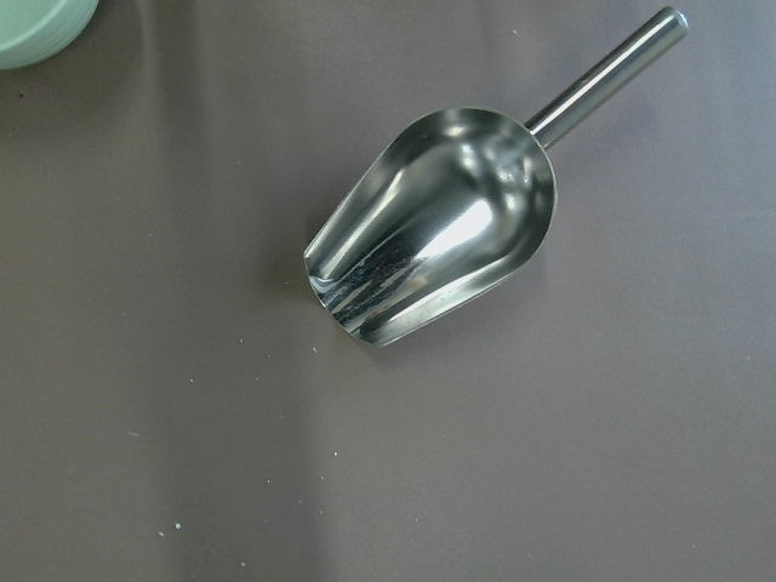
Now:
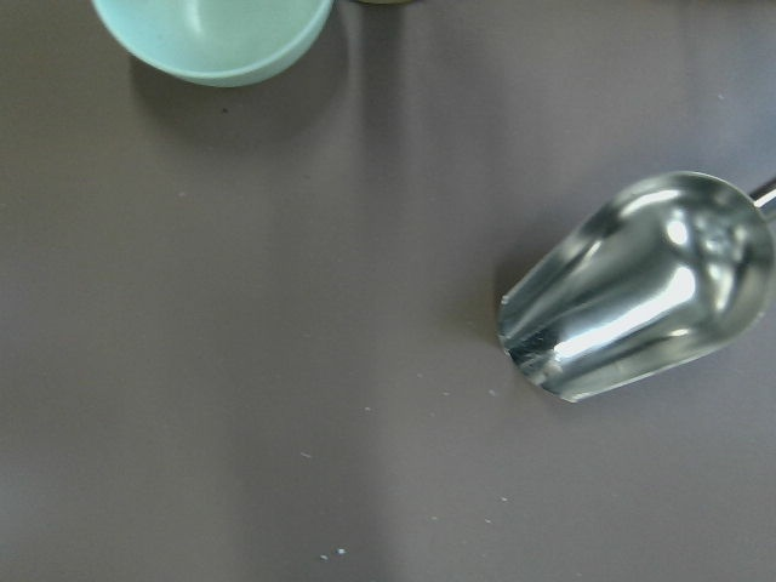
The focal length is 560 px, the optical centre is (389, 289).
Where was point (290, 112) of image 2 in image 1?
[88, 88]
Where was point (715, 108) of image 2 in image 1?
[509, 42]
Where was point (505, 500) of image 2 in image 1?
[338, 455]
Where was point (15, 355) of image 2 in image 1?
out of view
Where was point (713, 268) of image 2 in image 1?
[507, 196]
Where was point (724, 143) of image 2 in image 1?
[521, 76]
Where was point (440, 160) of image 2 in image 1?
[242, 121]
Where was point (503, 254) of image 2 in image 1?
[314, 207]
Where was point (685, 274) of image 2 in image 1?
[481, 202]
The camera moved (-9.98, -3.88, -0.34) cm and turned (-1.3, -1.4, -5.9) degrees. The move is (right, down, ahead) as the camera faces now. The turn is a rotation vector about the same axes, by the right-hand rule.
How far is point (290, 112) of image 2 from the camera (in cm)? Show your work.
Match in image 1: (88, 88)
Lens distortion: small
Without the rotation = (88, 88) rotated by (1.3, 1.4, 5.9) degrees = (125, 47)
Shift in x = 125 - 290 = -165 px
Pixels from centre = 125 - 389 = -264 px
Depth = (focal length * move right - pixels from centre * move ahead) / shift = (560 * (-9.98) - (-264) * (-0.34)) / (-165) = (-5588.8 - 89.76) / (-165) = -5678.56 / (-165) = 34.4 cm
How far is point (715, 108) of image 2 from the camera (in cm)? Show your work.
Match in image 1: (509, 42)
Lens distortion: small
Without the rotation = (509, 42) rotated by (1.3, 1.4, 5.9) degrees = (551, 40)
Shift in x = 551 - 715 = -164 px
Pixels from centre = 551 - 389 = 162 px
Depth = (focal length * move right - pixels from centre * move ahead) / shift = (560 * (-9.98) - 162 * (-0.34)) / (-164) = (-5588.8 - (-55.08)) / (-164) = -5533.72 / (-164) = 33.7 cm
